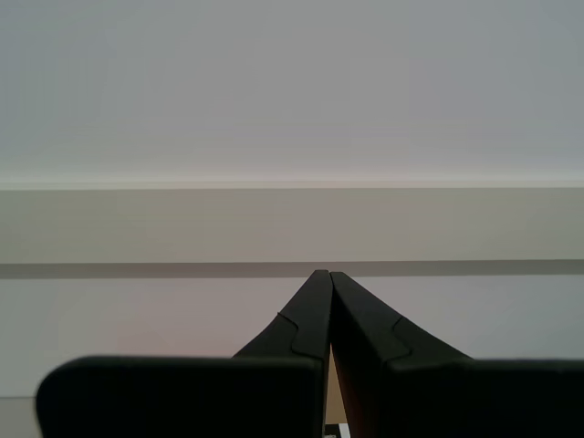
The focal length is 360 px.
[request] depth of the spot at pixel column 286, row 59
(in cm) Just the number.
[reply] 18.9
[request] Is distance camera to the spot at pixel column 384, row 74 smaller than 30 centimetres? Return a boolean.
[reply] true
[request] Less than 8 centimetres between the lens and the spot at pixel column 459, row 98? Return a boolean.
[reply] false
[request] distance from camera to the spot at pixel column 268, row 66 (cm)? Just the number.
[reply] 19.0
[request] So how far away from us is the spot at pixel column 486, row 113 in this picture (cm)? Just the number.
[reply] 18.6
